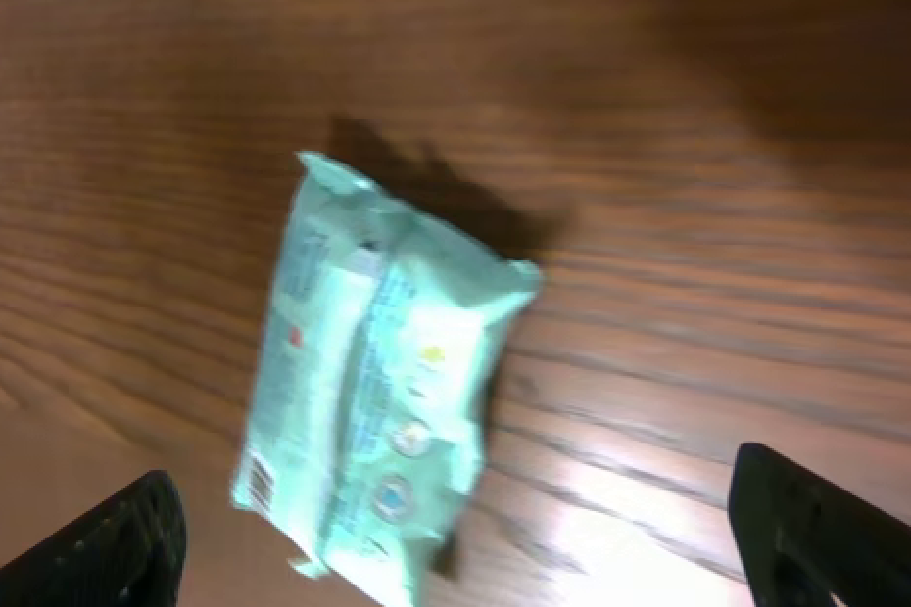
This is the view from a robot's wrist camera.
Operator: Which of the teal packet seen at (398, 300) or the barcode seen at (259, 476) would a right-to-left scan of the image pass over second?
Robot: the barcode
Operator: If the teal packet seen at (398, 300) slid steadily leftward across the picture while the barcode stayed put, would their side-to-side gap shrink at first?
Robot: yes
